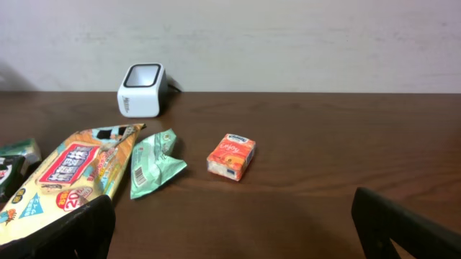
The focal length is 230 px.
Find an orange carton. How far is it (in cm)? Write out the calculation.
Pixel: (229, 158)
Edge pixels: (214, 150), (249, 162)
Apparent span = √((249 - 214)² + (162 - 150)²) = 37 px
Physical span ≈ 5.5 cm
Distance from the camera = focal length × physical span / apparent span = 230 × 5.5 / 37 = 34.2 cm
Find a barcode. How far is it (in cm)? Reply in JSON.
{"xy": [140, 179], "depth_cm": 30.9}
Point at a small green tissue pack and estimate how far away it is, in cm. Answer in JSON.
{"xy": [155, 166], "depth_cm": 31.0}
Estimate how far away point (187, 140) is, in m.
0.43
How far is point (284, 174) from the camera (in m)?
0.34
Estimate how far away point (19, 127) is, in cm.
49.4
